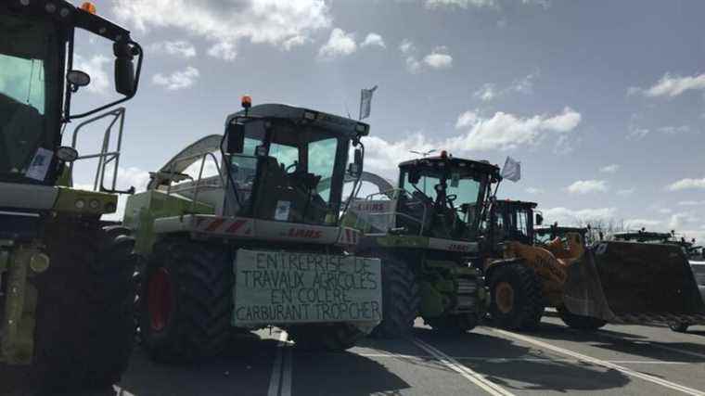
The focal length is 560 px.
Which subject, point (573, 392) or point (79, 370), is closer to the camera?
point (79, 370)

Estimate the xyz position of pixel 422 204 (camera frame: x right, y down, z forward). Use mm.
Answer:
(1515, 140, 12047)

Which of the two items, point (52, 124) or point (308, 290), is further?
point (308, 290)

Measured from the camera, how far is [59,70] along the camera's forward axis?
519cm

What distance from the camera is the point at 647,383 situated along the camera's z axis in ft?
22.6

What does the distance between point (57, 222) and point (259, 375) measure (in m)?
2.83

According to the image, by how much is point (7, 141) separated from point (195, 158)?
377 centimetres

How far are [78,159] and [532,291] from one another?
9.41 meters

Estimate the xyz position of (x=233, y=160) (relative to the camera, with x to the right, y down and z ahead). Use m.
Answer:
(-1.66, -0.52, 7.77)

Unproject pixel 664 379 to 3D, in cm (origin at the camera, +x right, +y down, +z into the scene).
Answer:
(403, 235, 719)

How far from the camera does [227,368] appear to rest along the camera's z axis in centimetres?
678

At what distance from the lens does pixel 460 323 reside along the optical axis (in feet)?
37.7

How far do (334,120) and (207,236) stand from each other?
2428mm

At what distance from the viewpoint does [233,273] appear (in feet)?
22.6

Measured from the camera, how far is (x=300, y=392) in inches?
225

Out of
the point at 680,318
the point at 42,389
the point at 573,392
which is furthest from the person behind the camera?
the point at 680,318

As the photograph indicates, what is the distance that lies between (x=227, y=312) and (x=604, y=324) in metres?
9.87

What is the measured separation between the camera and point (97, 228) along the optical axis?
521cm

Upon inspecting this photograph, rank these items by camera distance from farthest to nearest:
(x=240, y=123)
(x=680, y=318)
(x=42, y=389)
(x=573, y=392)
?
(x=680, y=318) > (x=240, y=123) > (x=573, y=392) > (x=42, y=389)

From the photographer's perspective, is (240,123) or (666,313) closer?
(240,123)

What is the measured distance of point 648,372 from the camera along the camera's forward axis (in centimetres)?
774

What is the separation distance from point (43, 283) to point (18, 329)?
1.91ft

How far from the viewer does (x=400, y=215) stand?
476 inches
